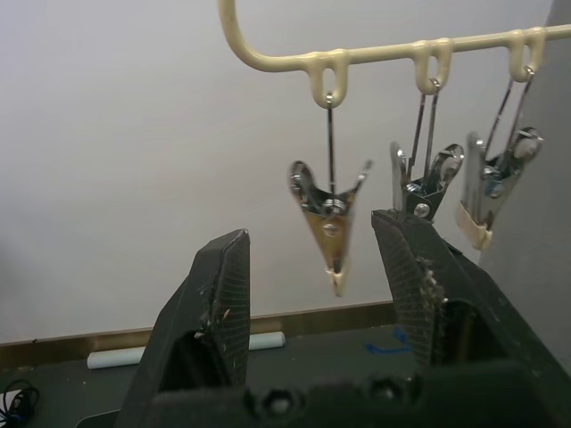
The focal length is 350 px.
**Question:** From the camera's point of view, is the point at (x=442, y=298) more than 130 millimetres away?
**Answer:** no

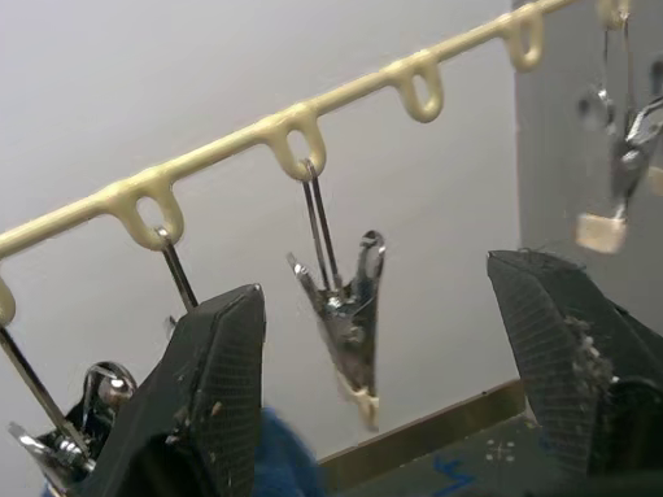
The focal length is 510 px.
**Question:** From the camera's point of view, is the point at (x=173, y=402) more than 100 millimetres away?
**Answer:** no

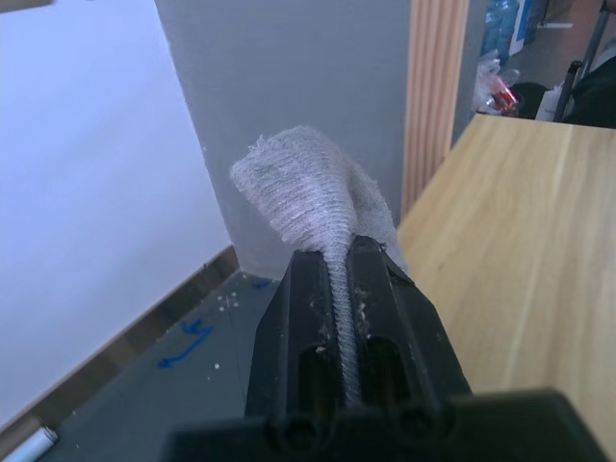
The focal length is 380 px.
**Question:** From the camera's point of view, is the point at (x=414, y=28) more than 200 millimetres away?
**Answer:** yes

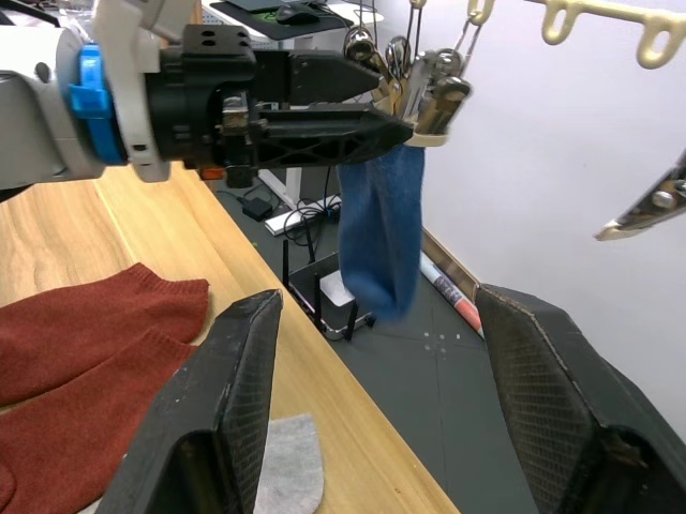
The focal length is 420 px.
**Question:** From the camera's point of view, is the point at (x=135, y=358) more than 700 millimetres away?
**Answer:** no

